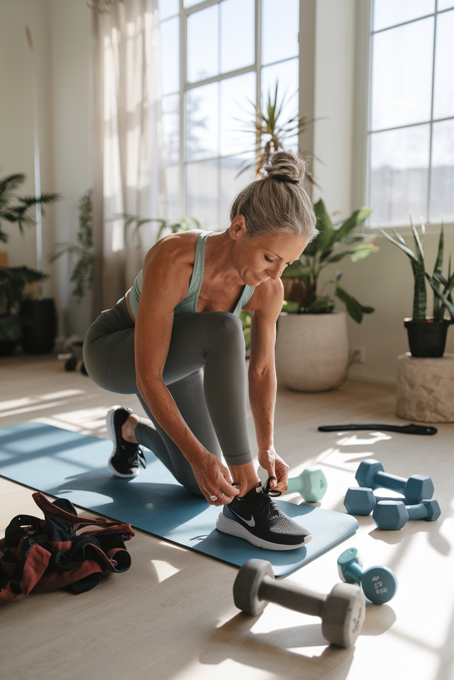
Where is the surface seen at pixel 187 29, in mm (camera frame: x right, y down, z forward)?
(-284, -2235, 4262)

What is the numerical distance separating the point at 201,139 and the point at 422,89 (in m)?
1.68

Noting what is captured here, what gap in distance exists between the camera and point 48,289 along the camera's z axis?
530 centimetres

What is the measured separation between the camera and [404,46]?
314cm

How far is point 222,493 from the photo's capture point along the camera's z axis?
1.13 m

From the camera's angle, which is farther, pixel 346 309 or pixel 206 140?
pixel 206 140

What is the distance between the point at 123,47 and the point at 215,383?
3842 millimetres

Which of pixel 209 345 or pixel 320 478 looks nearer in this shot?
pixel 209 345

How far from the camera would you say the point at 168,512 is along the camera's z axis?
4.92 ft

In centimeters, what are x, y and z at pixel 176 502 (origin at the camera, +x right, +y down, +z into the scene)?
(-13, 43, 157)

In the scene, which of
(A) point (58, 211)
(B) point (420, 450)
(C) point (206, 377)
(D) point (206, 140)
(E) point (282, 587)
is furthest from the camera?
(A) point (58, 211)

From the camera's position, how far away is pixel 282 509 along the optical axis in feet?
4.91

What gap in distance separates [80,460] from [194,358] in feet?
2.66

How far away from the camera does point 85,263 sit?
15.6ft

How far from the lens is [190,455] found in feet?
3.81

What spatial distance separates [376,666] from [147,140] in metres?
3.91

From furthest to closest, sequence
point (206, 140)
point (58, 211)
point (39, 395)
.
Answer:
point (58, 211), point (206, 140), point (39, 395)

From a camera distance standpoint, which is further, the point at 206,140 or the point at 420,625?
the point at 206,140

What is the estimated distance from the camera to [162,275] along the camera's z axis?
1.26m

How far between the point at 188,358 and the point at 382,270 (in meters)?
2.16

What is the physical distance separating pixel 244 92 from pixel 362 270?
152cm

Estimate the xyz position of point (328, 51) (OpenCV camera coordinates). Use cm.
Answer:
(55, -157, 323)

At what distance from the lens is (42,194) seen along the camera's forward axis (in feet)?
16.3
